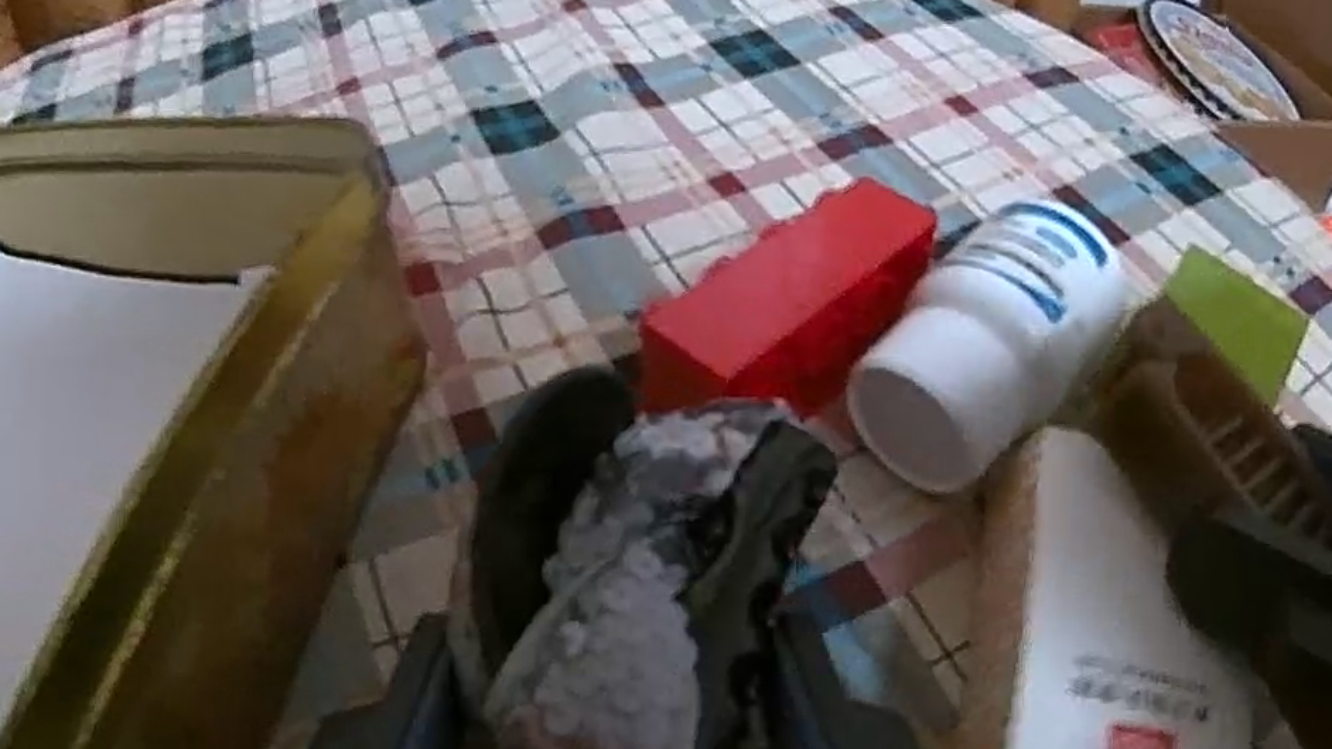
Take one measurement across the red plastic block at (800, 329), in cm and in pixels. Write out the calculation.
Actual size ≈ 3.1 cm
Edge pixels: (748, 248), (840, 390)
Apparent size = √((840 − 748)² + (390 − 248)²) = 169 px
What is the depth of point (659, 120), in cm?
23.2
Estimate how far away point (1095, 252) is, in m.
0.143
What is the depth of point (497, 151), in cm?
22.4
